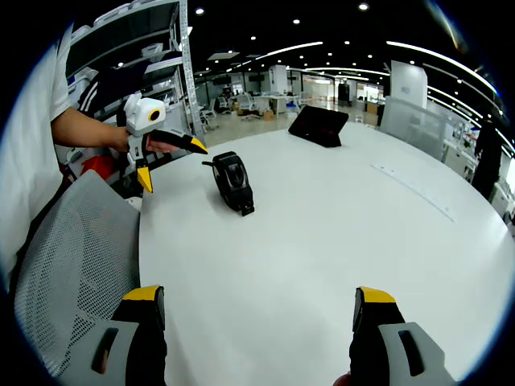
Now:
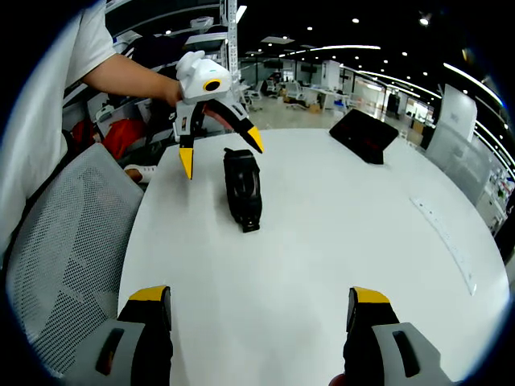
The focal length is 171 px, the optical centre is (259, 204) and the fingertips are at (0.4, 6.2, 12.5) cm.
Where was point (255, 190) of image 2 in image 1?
[244, 180]
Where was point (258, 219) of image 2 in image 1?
[252, 202]
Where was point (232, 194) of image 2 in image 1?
[227, 186]
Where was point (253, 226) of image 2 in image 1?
[250, 208]
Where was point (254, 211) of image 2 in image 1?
[247, 198]
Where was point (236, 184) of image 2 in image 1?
[229, 177]
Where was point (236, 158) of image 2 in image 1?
[225, 158]
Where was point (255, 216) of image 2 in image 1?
[249, 201]
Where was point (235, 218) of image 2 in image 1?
[232, 207]
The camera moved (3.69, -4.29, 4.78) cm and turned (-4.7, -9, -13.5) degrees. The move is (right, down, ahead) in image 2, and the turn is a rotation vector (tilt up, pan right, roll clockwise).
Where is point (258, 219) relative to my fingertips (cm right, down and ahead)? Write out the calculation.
Same point in image 1: (252, 202)
Lens distortion: small
With the camera's turn undone = (252, 202) rotated by (4.7, 9, 13.5) degrees = (281, 190)
Disparity in y = 190 - 219 = -29 px
Pixels from centre = 190 - 204 = -14 px
Depth = (focal length · move down - pixels from centre · move ahead) / disparity = (171 · (-4.29) - (-14) · 4.78) / (-29) = (-733.59 - (-66.92)) / (-29) = -666.67 / (-29) = 23.0 cm
Right of the camera = (x - centre x) · depth / focal length = (258 - 259) · 23.0 / 171 = -0.1 cm
Down from the camera = (y - centre y) · depth / focal length = (219 - 204) · 23.0 / 171 = 2.0 cm
Offset = (right, down, depth) - fingertips = (-0.1, 2.0, 23.0) - (0.4, 6.2, 12.5) = (-0.5, -4.2, 10.5) cm
Between the fingers? no
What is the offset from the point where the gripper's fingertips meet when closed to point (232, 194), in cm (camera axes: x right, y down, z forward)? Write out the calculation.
Same point in image 1: (227, 186)
Lens distortion: small
With the camera's turn undone = (227, 186) rotated by (4.7, 9, 13.5) degrees = (260, 168)
Disparity in x = 260 - 232 = 28 px
Pixels from centre = 260 - 259 = 1 px
Depth = (focal length · move right - pixels from centre · move ahead) / disparity = (171 · 3.69 - 1 · 4.78) / 28 = (630.99 - 4.78) / 28 = 626.21 / 28 = 22.4 cm
Right of the camera = (x - centre x) · depth / focal length = (232 - 259) · 22.4 / 171 = -3.5 cm
Down from the camera = (y - centre y) · depth / focal length = (194 - 204) · 22.4 / 171 = -1.3 cm
Offset = (right, down, depth) - fingertips = (-3.5, -1.3, 22.4) - (0.4, 6.2, 12.5) = (-3.9, -7.5, 9.9) cm
Between the fingers? no
